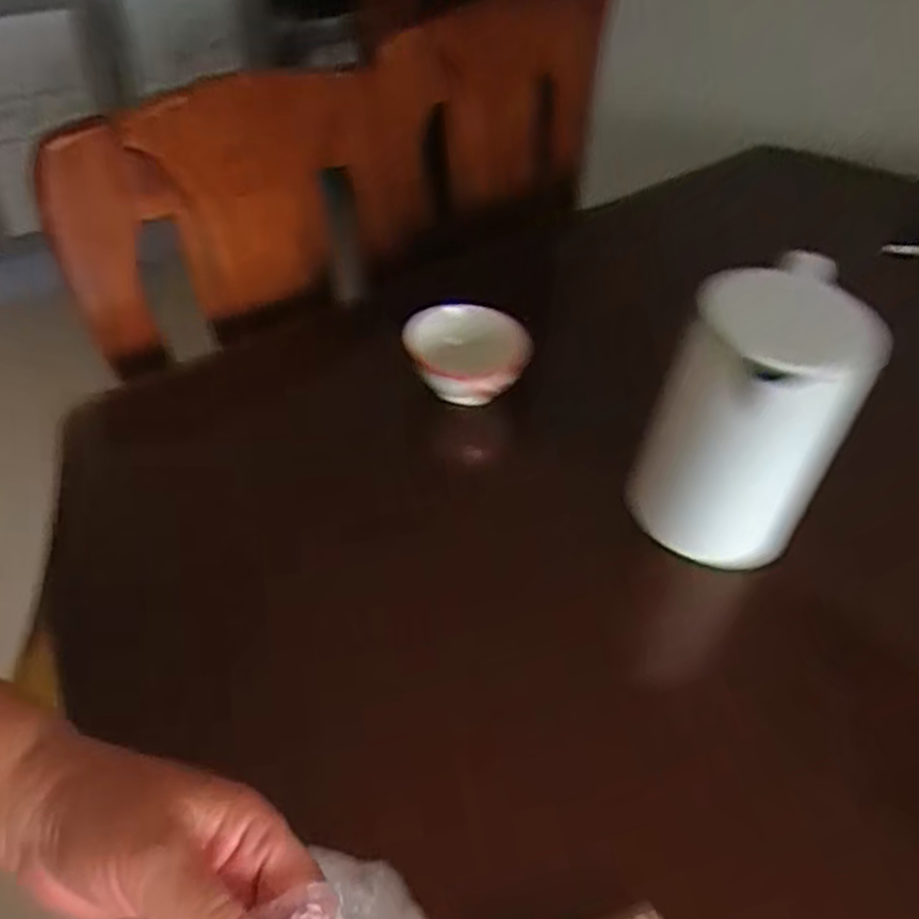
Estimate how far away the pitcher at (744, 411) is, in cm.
69.8
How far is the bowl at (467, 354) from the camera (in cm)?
88.7
